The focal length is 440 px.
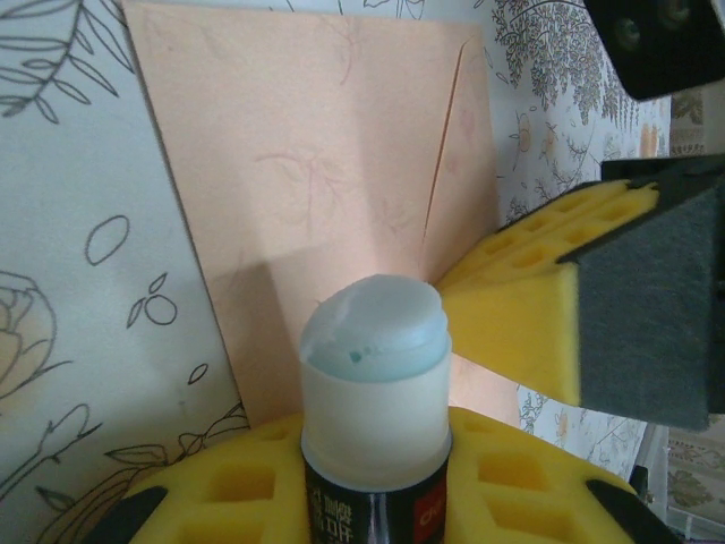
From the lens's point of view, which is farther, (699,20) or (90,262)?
(699,20)

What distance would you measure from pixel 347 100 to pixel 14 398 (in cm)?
8.0

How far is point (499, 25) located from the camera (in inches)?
6.06

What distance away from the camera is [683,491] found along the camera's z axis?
65.5 cm

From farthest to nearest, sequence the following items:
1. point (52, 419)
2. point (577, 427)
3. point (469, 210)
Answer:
1. point (577, 427)
2. point (469, 210)
3. point (52, 419)

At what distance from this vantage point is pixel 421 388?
6.1 centimetres

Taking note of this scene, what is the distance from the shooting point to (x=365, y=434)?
0.201 ft

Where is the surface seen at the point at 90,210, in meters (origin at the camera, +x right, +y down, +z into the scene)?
(-0.040, -0.009, 0.063)

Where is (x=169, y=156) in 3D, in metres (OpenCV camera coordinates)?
(-0.032, -0.019, 0.070)

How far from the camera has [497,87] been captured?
0.512 ft

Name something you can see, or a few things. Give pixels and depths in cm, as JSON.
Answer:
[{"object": "glue stick", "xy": [374, 374], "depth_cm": 5.9}]

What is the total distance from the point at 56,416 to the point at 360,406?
4.3cm

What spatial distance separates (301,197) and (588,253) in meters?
0.063

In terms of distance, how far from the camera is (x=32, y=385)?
59mm

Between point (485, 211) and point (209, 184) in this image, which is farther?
point (485, 211)

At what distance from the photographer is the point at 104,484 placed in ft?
0.220

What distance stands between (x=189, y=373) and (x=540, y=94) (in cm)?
17.9

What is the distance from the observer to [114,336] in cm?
6.7
